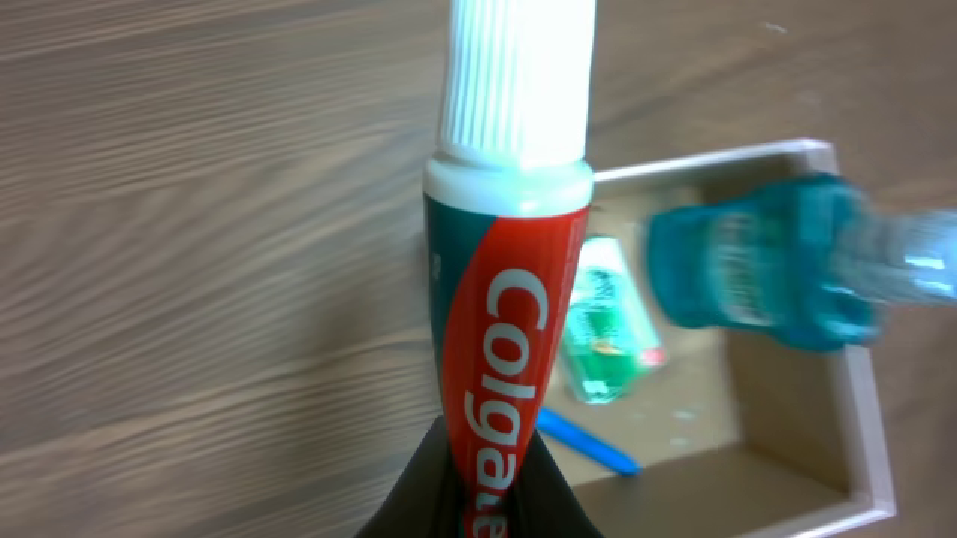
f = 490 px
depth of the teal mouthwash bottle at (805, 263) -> 8.0 inches
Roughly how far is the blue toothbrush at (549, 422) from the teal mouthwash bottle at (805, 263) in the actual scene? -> 6.8 inches
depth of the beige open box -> 13.1 inches
